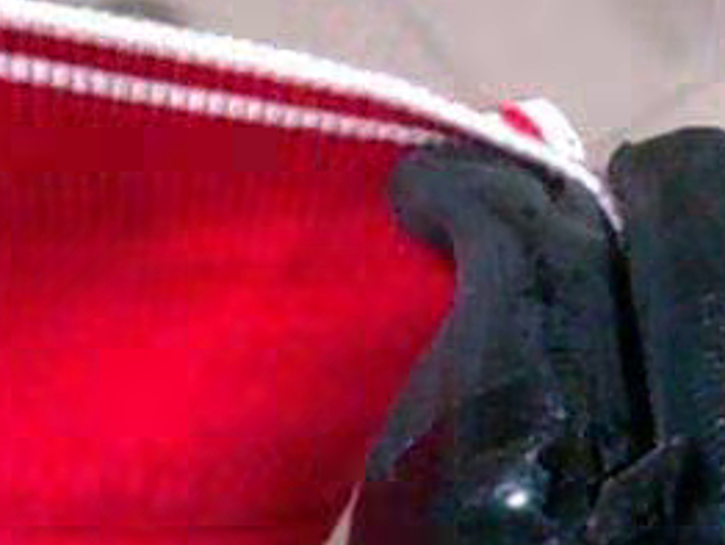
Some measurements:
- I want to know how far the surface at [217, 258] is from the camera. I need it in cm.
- Its depth is about 11 centimetres.
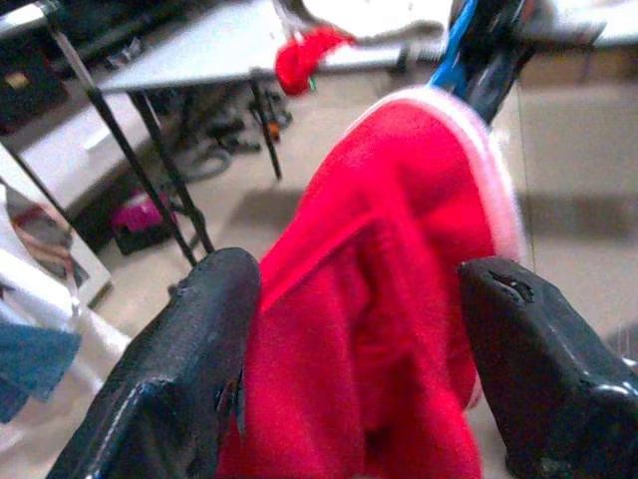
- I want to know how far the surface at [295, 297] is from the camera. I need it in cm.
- Its depth is about 11 centimetres.
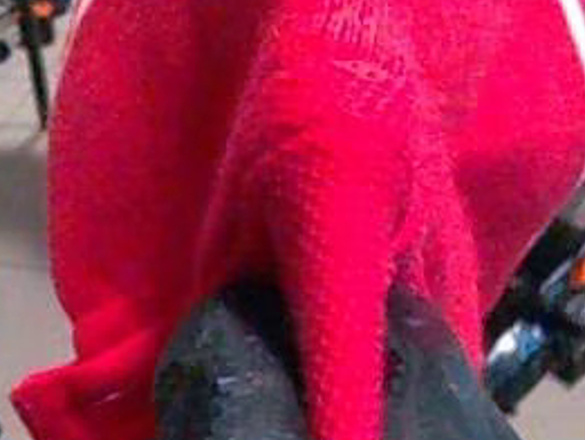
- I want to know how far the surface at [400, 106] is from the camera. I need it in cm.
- Its depth is about 8 centimetres.
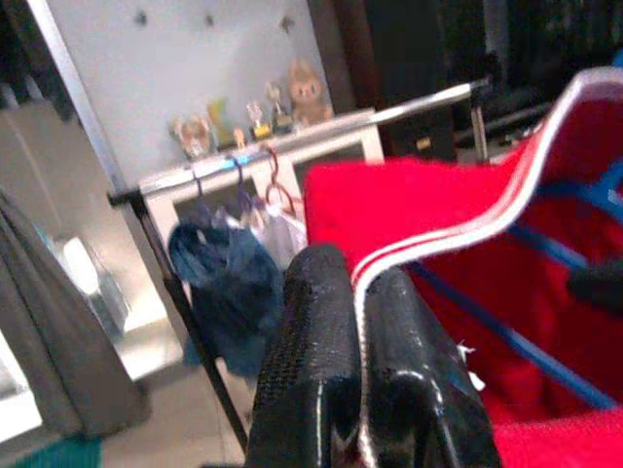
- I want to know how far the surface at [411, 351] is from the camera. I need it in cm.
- Its depth is about 6 centimetres.
